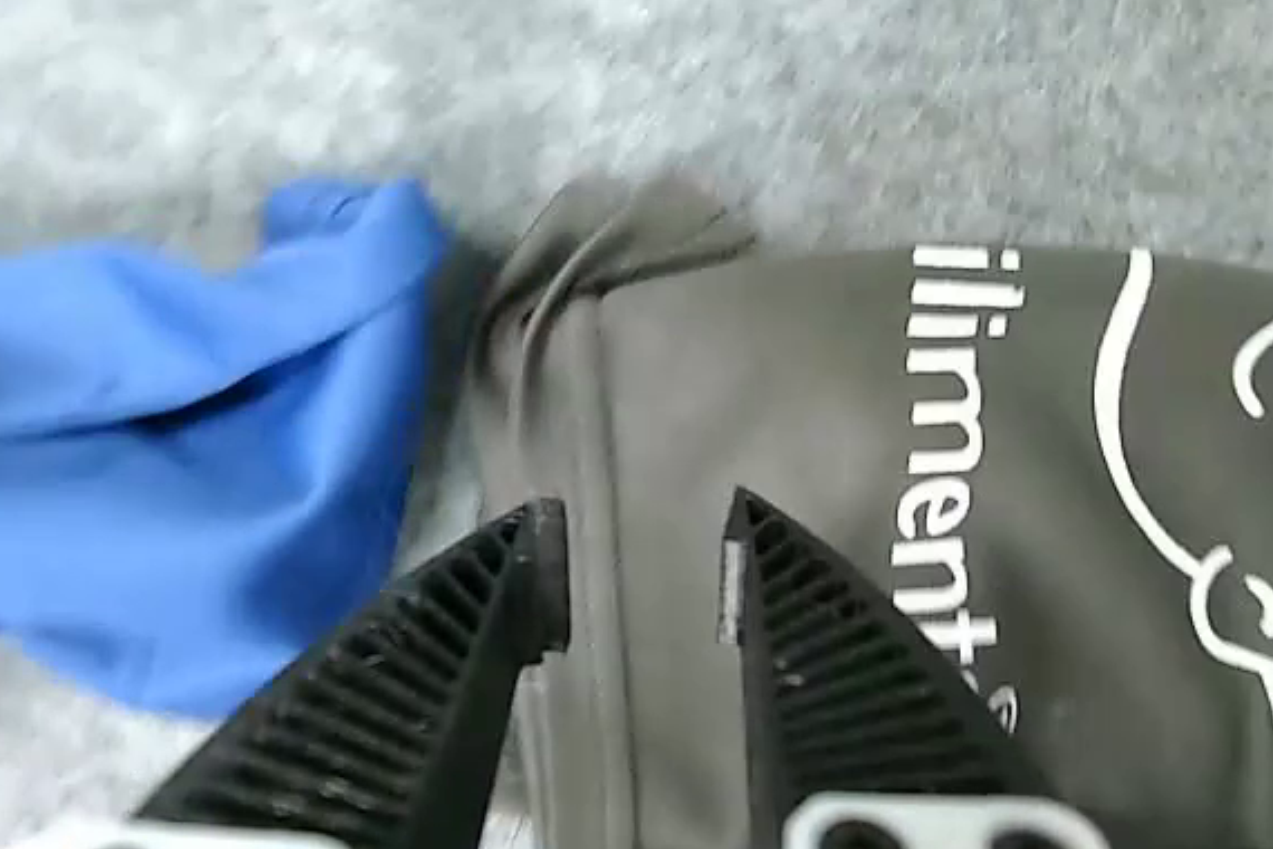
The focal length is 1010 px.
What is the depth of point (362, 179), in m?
0.174
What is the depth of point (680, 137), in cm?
17.2
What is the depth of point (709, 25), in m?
0.167
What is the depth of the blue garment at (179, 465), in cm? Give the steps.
Actual size ≈ 7.5 cm
Edges: (179, 262), (179, 711)
Apparent size = 711 - 262 = 449 px
Distance = focal length * actual size / apparent size = 1010 * 7.5 / 449 = 16.9 cm
